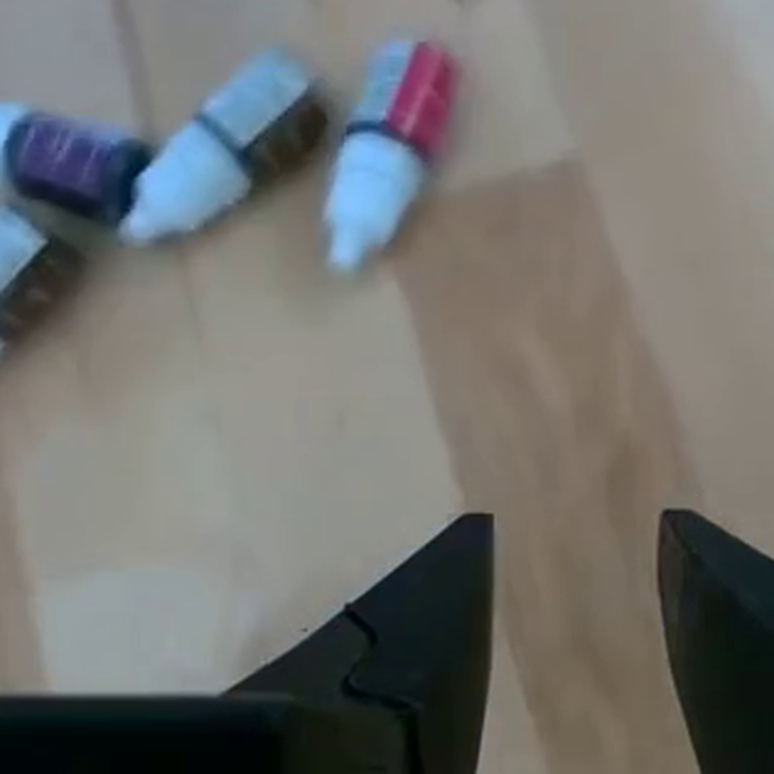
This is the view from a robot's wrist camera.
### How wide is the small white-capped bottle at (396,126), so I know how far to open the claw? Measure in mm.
17 mm.

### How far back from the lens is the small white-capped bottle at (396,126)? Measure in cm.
15.7 cm.

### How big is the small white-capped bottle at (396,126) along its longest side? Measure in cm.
5.0 cm.

